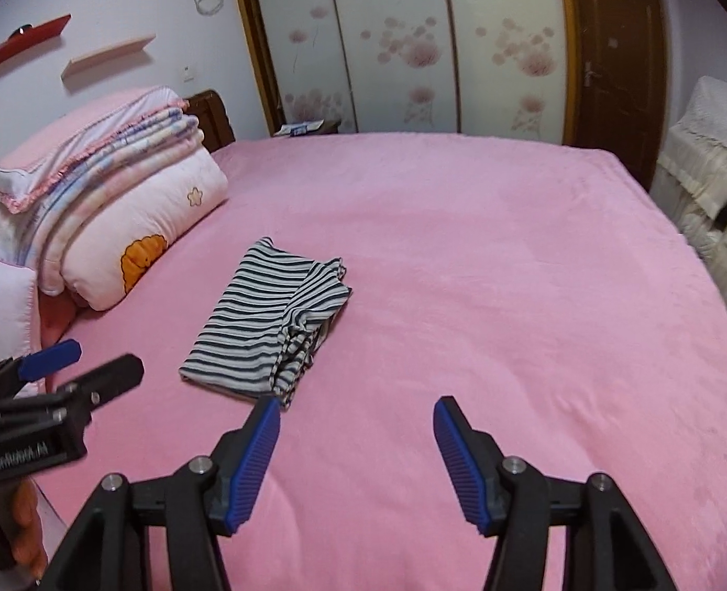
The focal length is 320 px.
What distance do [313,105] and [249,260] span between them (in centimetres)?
195.7

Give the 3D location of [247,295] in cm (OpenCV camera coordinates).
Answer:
(-20.6, -0.1, 54.6)

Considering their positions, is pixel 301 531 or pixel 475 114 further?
pixel 475 114

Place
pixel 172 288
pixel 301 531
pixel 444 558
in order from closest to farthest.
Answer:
pixel 444 558 < pixel 301 531 < pixel 172 288

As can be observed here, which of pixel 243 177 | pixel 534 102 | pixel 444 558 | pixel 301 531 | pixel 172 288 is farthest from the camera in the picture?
pixel 534 102

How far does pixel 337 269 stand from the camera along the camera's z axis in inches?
22.00

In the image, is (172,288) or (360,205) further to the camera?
(360,205)

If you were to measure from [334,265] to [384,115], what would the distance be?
5.957ft

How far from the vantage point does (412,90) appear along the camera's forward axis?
175.5 centimetres

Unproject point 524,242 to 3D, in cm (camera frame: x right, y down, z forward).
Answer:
(33.8, -11.5, 61.3)

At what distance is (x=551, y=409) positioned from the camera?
345 millimetres

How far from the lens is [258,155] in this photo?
4.659 feet

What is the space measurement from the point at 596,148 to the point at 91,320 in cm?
327.5

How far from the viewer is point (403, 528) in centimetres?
27.4

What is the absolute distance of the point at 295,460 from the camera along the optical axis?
352mm

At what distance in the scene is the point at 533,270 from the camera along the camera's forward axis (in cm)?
54.3

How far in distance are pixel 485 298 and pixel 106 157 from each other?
3.005ft

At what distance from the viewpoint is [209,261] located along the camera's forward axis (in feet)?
2.405

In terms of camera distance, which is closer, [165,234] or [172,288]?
[172,288]

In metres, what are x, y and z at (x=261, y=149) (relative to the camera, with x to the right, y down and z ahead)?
(-0.521, -0.766, 1.490)

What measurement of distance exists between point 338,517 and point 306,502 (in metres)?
0.043

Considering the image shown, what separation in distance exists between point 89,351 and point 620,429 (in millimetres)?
1021

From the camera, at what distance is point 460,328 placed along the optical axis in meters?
0.470
